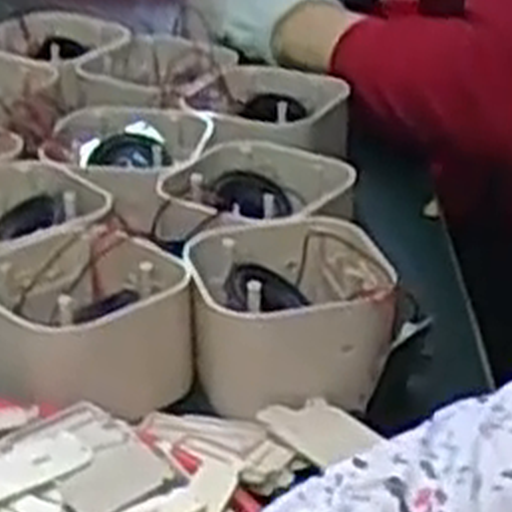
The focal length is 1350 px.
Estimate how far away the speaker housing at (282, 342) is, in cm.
63.5
